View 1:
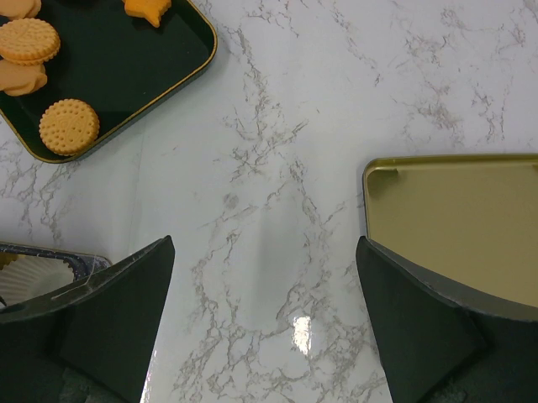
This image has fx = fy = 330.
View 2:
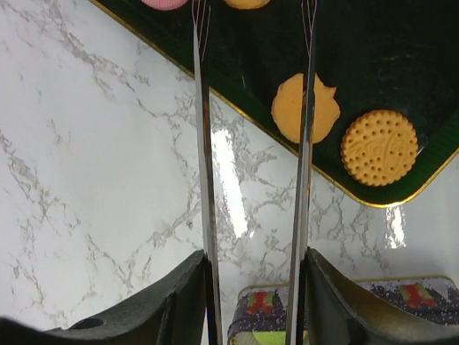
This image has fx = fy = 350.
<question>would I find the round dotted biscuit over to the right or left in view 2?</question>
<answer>Right.</answer>
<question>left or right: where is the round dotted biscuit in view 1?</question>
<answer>Left.</answer>
